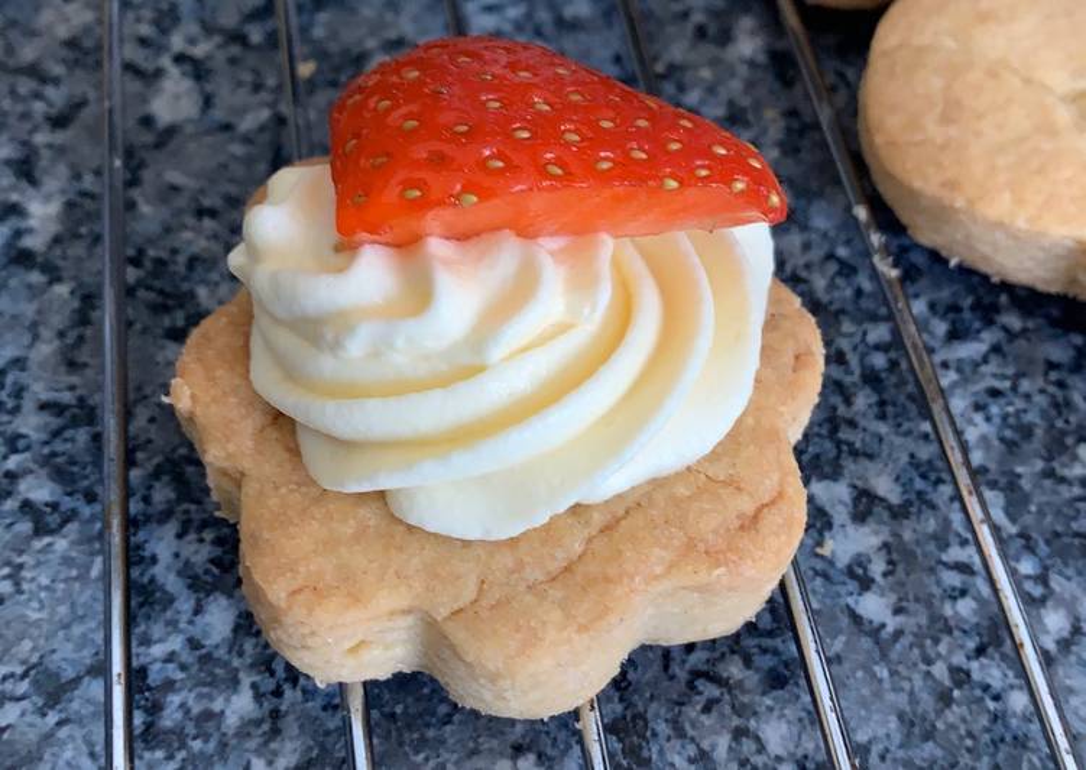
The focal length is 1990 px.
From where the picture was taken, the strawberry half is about 18.1 cm away.
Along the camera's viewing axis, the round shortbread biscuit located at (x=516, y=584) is 18.2 cm out.
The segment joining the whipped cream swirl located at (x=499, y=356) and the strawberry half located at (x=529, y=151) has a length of 1.9 cm.
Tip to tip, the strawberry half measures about 4.1 cm.
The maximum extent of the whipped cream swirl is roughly 4.6 cm.
